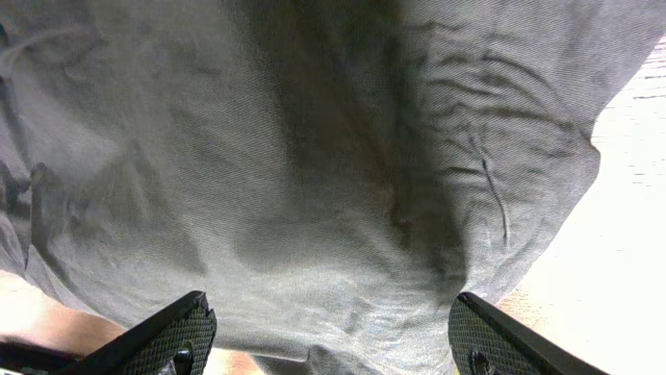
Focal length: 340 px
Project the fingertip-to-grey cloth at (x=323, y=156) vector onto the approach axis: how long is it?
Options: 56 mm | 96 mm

56 mm

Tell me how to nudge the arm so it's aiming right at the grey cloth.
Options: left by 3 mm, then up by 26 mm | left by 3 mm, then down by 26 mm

left by 3 mm, then up by 26 mm

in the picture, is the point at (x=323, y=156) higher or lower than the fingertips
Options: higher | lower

higher

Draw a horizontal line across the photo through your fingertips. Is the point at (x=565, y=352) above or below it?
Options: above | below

below

